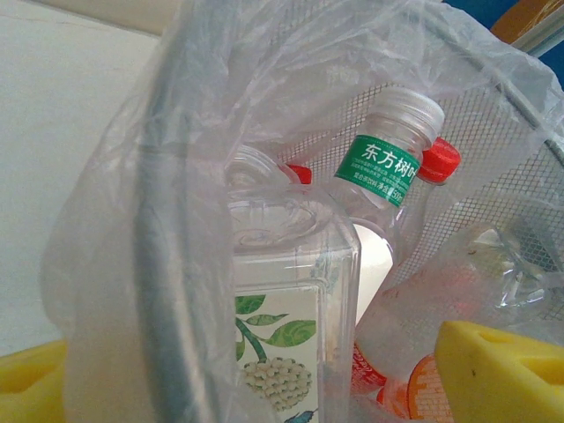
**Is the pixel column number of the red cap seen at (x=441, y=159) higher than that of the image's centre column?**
yes

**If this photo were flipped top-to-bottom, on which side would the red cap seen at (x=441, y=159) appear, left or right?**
right

